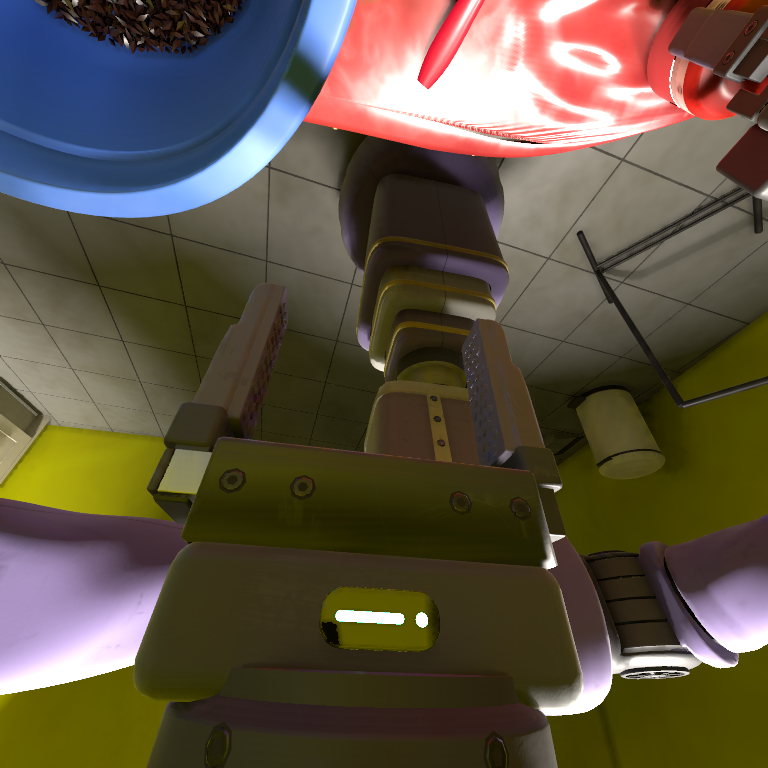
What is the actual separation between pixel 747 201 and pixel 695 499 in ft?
3.683

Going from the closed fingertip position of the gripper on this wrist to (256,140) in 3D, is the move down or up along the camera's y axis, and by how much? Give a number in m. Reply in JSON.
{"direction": "up", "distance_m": 0.091}

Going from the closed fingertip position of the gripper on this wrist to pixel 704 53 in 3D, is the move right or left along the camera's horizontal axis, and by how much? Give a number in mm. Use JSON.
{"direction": "right", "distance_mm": 157}

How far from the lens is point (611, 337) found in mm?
1375

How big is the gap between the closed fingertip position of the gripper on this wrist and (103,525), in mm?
177

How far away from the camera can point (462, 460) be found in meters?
0.368

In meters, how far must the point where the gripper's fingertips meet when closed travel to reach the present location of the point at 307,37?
0.116

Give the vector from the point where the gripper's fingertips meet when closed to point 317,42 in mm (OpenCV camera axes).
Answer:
(-25, -111, 7)

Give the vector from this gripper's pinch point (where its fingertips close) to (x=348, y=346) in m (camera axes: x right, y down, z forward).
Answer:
(-0.152, -0.137, 1.336)

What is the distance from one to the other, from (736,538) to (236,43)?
0.491m

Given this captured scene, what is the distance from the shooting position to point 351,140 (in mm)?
875

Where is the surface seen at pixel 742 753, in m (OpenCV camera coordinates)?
(1.217, 1.254, 1.150)

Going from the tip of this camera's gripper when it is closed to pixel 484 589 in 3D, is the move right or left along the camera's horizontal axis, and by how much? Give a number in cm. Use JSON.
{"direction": "right", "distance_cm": 1.9}

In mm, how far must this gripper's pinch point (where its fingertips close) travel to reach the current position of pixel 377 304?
479

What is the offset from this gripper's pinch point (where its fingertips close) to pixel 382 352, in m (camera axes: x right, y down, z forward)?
(-0.002, -0.035, 0.508)

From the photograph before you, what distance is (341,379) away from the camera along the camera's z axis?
164.2cm

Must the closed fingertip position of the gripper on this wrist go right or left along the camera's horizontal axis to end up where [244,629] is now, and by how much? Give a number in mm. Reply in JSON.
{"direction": "left", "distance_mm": 19}

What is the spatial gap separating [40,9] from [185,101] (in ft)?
0.343

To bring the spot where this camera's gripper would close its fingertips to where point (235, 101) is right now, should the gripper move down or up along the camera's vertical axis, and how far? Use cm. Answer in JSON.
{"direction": "up", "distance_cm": 12.4}

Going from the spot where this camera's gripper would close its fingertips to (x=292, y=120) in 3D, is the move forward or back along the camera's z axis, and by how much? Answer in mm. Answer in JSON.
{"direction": "forward", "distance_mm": 27}
